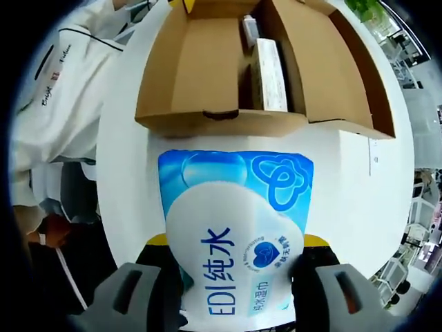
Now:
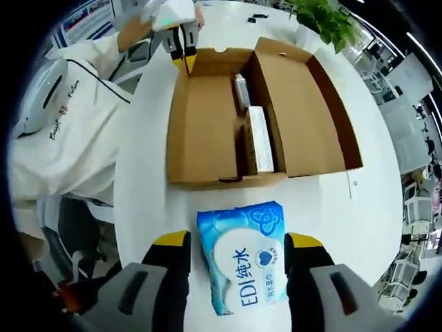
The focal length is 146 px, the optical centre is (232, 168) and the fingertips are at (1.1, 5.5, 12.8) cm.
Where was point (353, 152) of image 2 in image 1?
[384, 117]
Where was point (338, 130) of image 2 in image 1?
[367, 89]
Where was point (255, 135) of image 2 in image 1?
[263, 67]
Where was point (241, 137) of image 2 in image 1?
[247, 78]
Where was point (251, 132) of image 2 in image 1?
[258, 65]
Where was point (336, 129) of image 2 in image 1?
[365, 88]
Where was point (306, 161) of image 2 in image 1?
[332, 109]
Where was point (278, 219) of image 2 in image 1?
[304, 183]
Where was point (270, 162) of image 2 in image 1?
[283, 101]
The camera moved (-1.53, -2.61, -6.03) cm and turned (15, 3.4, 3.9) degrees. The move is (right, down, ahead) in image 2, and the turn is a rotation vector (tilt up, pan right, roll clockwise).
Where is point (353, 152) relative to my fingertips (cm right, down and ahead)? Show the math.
Same point in image 1: (384, 117)
Lens distortion: too large to triangulate
Depth: about 19.8 cm
Right of the camera: about 22.1 cm
Down from the camera: about -3.0 cm
Offset = (right, down, depth) - fingertips = (22.1, -3.0, 19.8) - (1.1, 5.5, 12.8) = (21.0, -8.5, 7.0) cm
If I closed now, would that point be between the fingertips? no
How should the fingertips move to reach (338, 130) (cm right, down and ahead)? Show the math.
Same point in image 1: (367, 89)
Lens distortion: too large to triangulate
Depth: about 22.6 cm
Right of the camera: about 21.1 cm
Down from the camera: about -7.6 cm
Offset = (right, down, depth) - fingertips = (21.1, -7.6, 22.6) - (1.1, 5.5, 12.8) = (20.0, -13.1, 9.8) cm
If I closed now, would that point be between the fingertips? no
